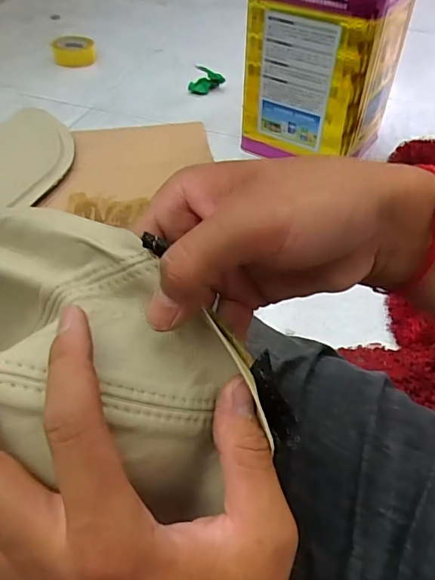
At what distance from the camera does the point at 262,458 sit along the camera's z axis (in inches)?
7.40

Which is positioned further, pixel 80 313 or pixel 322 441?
pixel 322 441

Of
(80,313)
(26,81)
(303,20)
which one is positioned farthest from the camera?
(26,81)

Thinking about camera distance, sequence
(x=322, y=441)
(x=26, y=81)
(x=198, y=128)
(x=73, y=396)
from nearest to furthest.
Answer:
(x=73, y=396) → (x=322, y=441) → (x=198, y=128) → (x=26, y=81)

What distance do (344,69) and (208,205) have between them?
2.262ft

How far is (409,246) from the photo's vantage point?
8.81 inches

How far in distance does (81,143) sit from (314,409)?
0.804 meters

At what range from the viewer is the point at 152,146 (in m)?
0.978

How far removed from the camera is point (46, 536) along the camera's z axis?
0.160 m

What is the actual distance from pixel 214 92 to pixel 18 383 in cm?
109.5

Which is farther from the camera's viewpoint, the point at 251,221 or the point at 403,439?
the point at 403,439

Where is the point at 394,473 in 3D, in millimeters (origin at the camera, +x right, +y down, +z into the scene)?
(133, 137, 346)

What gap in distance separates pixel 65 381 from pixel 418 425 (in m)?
0.310

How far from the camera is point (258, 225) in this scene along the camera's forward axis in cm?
17.3

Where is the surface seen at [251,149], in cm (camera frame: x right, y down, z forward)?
(7.2, -29.3, 96.5)

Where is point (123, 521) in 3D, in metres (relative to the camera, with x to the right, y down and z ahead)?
(-0.032, 0.079, 0.158)

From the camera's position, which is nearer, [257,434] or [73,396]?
[73,396]

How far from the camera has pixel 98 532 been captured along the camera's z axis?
154 mm

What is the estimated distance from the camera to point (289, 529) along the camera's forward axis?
17.7 cm

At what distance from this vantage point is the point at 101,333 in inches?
7.98

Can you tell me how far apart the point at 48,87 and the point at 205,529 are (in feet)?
4.058

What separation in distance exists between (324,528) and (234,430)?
203 millimetres

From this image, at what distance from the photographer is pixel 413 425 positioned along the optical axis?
1.217 feet
